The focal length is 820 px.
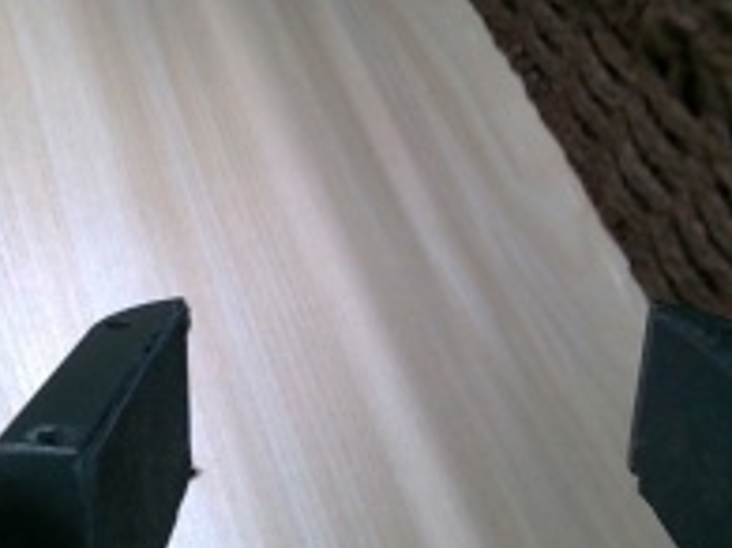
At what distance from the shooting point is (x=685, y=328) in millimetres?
92

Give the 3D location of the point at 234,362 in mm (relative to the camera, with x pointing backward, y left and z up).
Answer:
(-209, 34, -23)

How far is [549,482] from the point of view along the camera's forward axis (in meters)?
0.195

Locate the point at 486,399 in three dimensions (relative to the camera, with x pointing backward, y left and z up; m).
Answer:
(-0.204, -0.030, -0.031)

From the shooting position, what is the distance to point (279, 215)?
8.99 inches

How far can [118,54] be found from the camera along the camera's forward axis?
0.834 feet

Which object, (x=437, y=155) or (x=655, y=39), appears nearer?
(x=655, y=39)

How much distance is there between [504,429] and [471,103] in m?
0.099

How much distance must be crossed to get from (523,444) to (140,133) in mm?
141

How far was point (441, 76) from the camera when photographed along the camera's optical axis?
24.9 centimetres

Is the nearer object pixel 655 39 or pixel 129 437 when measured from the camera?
pixel 129 437

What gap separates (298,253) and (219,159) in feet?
0.128

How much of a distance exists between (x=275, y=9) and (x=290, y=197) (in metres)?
0.071

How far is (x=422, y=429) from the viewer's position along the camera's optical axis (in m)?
0.201

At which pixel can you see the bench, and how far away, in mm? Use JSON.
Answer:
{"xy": [5, 129], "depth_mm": 241}

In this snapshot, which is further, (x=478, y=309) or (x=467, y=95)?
(x=467, y=95)

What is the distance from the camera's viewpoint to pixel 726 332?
0.092m

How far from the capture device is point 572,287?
0.218 metres
